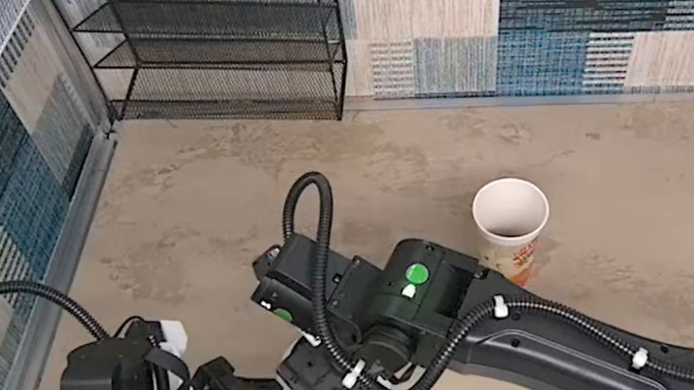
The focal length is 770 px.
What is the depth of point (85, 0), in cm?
110.8
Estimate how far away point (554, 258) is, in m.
1.049
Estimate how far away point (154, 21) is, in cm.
113.7
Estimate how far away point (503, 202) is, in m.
0.909
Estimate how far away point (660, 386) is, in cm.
49.2
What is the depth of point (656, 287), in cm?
101.9
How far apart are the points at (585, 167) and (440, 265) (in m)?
0.655
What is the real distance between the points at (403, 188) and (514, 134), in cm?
19.7
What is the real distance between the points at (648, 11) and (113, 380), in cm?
90.6
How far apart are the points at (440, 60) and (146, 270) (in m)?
0.532
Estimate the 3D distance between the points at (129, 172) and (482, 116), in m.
0.540
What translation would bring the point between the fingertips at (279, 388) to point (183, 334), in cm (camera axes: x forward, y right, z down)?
-3.2, -8.0, -5.8
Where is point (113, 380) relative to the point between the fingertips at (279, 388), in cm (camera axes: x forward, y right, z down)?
-20.1, -7.2, -6.0
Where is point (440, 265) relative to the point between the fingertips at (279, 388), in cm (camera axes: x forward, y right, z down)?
-20.0, 15.5, -14.0
